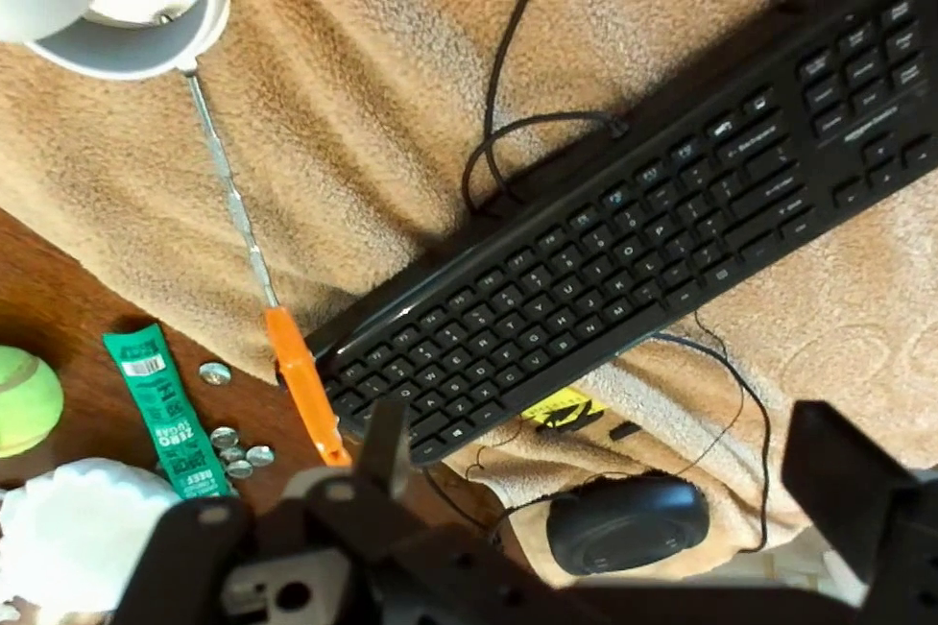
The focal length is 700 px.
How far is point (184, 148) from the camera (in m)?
0.336
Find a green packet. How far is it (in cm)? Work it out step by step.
Position in the image: (174, 421)
Endpoints: (146, 426), (192, 405)
Apparent size = sqrt((192 - 146)**2 + (426 - 405)**2) = 51 px
Real size ~ 3.1 cm
Depth = focal length * real size / apparent size = 700 * 3.1 / 51 = 42.5 cm
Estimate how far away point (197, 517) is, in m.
0.105
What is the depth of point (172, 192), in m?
0.348
